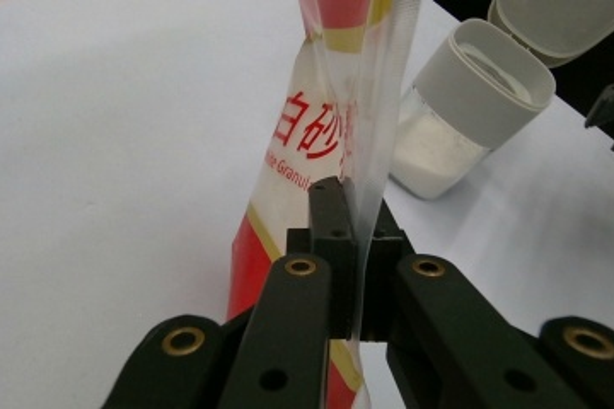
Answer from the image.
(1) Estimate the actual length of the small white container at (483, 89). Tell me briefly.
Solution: It measures roughly 122 millimetres.
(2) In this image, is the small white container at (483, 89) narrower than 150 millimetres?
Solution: yep
